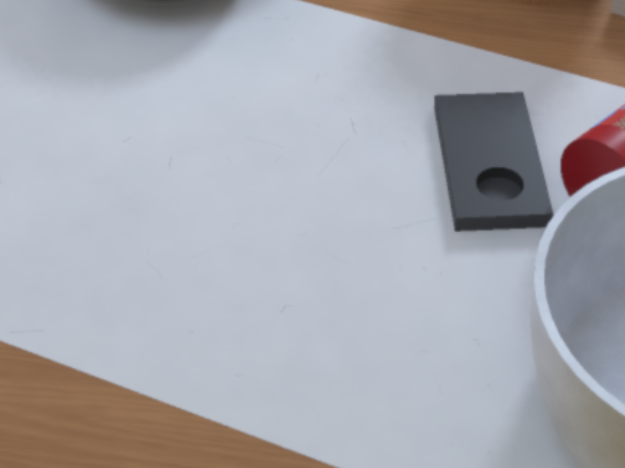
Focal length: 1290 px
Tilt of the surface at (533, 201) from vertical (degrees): 90°
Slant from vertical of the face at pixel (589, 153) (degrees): 0°
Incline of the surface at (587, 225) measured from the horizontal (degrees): 86°
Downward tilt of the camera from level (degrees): 47°
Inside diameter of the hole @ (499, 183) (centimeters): 2.5 cm
